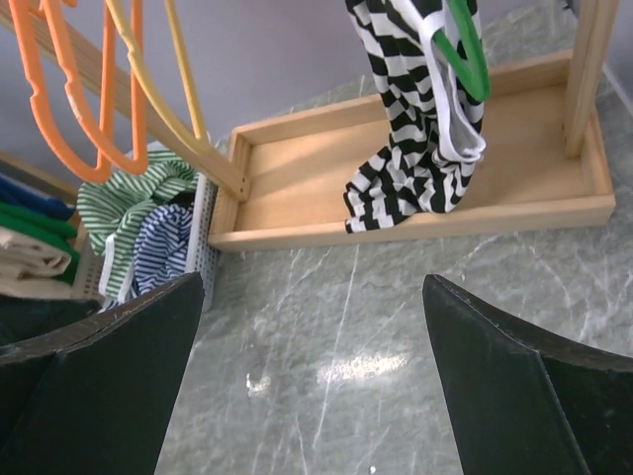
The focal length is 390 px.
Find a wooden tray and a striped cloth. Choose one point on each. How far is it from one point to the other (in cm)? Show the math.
Wooden tray: pixel (300, 157), depth ~ 70.1 cm
Striped cloth: pixel (161, 244), depth ~ 61.4 cm
Offset across the image ~ 26.4 cm
Depth offset = 70.1 - 61.4 = 8.7 cm
Total distance = sqrt(offset across the image**2 + depth offset**2) = sqrt(26.4**2 + 8.7**2) = 27.8 cm
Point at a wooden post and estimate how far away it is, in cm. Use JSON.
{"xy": [596, 20], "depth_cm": 33.0}
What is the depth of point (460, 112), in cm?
27.2
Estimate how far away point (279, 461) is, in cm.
51.6
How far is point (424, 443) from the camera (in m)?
0.45
